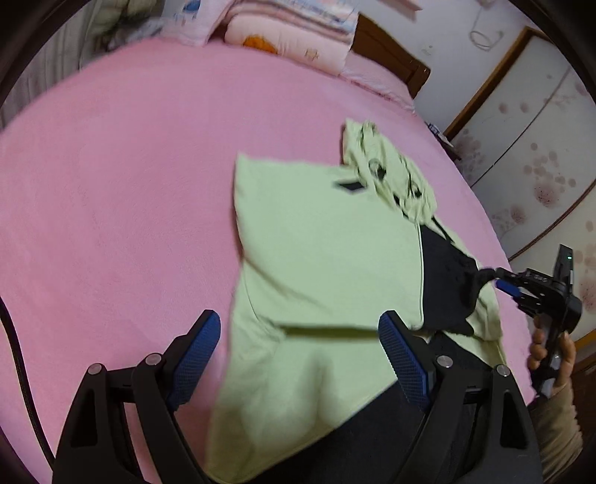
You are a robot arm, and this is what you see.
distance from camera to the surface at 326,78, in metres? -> about 0.82 m
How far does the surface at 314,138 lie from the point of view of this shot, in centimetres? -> about 40 cm
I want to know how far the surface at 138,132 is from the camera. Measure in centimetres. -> about 24 cm
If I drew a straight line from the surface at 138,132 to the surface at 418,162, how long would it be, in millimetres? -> about 742 mm
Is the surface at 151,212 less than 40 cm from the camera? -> yes
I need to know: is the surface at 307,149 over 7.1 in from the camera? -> yes
